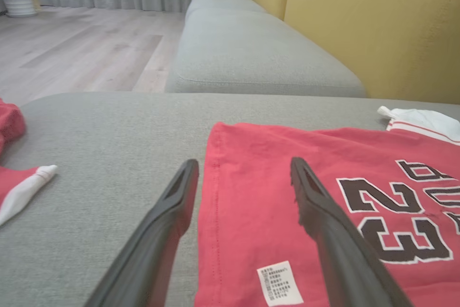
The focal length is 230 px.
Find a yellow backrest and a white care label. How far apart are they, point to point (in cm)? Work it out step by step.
Yellow backrest: pixel (420, 23), depth ≈ 54.5 cm
White care label: pixel (279, 289), depth ≈ 16.8 cm
Difference in the image plane ≈ 56.8 cm
Depth difference = 54.5 − 16.8 = 37.7 cm
Total distance = √(difference in the image plane² + depth difference²) = √(56.8² + 37.7²) = 68.2 cm
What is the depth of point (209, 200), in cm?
21.9
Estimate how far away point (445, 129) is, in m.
0.35
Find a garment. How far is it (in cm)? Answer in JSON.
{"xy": [443, 203], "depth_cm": 23.9}
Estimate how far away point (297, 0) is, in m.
1.26
